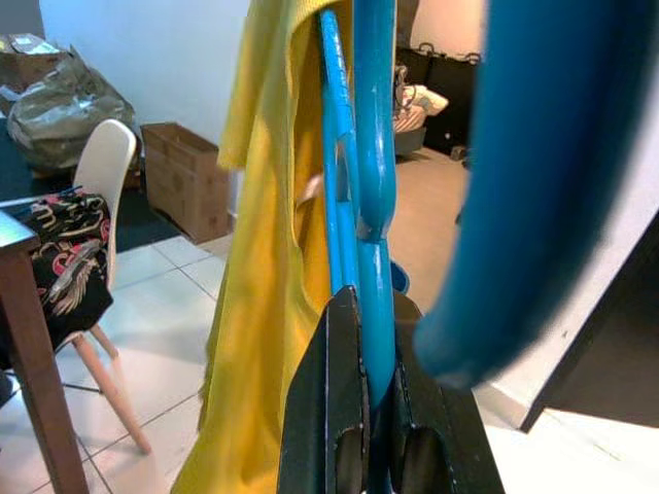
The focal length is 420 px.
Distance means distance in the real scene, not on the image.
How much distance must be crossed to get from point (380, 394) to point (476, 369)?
0.063 ft

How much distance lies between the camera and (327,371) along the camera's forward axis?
73 millimetres

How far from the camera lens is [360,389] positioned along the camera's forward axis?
0.07 m

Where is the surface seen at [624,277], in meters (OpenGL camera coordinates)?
(0.640, -0.074, -0.901)

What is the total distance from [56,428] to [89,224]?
1.151ft

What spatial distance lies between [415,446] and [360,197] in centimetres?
4.1

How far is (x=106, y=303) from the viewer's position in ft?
2.58

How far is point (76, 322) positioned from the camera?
732mm

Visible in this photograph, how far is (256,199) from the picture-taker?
18.2 centimetres

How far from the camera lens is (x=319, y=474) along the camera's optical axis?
62 mm

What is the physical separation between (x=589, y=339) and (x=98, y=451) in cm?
117.3

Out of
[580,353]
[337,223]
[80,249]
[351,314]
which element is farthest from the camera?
[580,353]

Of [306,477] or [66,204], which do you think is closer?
[306,477]

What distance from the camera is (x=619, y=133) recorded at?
0.135 ft

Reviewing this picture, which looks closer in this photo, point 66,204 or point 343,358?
point 343,358

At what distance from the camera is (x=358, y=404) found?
0.219 ft

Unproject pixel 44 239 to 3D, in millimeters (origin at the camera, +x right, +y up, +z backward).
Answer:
(-493, 6, -732)

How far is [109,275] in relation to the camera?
806mm

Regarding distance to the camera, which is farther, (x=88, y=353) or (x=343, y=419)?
(x=88, y=353)

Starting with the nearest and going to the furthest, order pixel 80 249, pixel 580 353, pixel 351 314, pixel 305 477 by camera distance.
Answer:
1. pixel 305 477
2. pixel 351 314
3. pixel 80 249
4. pixel 580 353

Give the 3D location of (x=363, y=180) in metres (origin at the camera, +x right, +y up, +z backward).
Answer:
(0.006, 0.010, -0.070)

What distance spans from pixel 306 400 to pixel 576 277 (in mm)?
45

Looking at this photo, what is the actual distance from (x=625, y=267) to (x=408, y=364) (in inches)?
40.73
